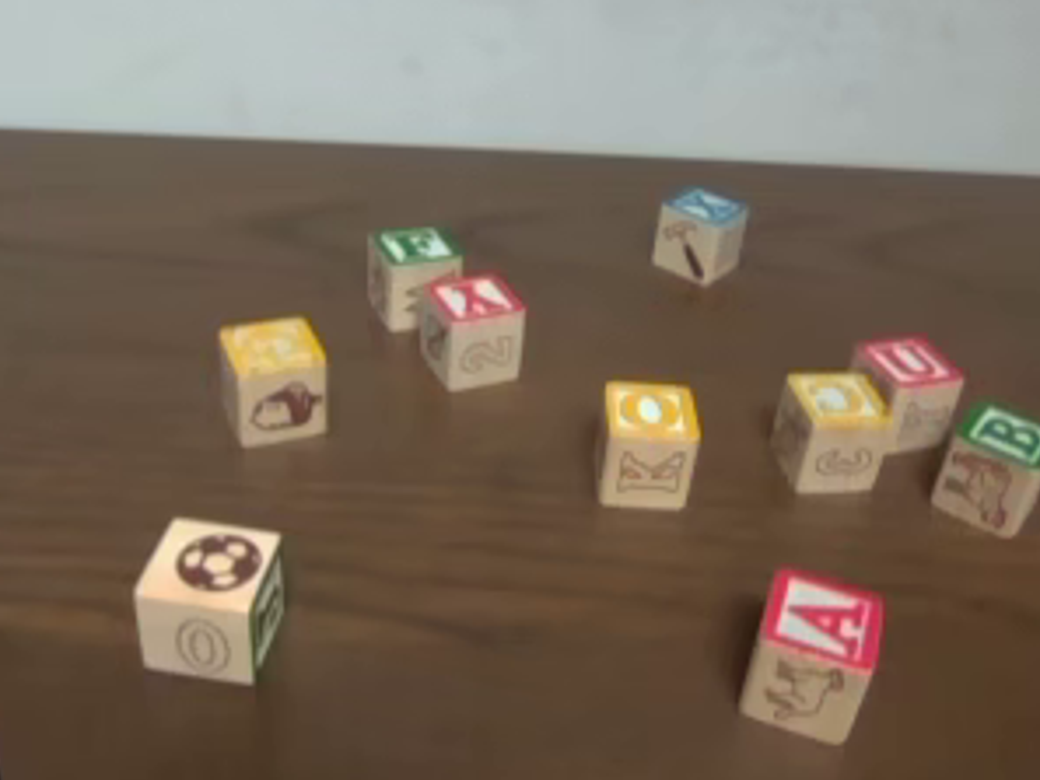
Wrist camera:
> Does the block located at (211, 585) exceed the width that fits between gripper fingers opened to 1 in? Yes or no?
Yes.
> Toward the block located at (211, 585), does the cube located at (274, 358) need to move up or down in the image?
Down.
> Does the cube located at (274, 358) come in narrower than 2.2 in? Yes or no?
Yes.
